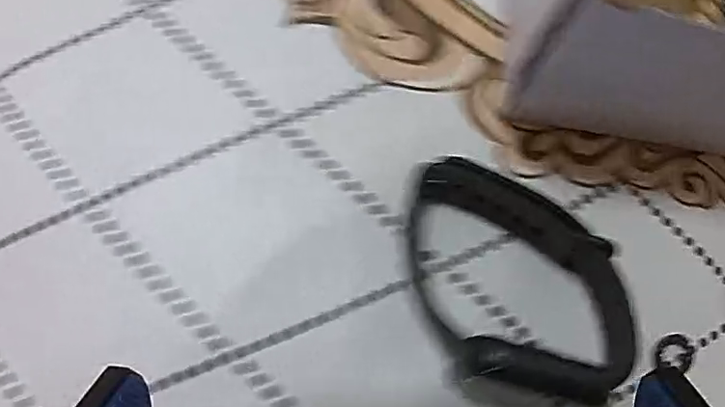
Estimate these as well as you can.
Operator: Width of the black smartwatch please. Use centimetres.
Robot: 6 centimeters
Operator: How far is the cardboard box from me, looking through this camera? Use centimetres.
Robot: 13 centimeters
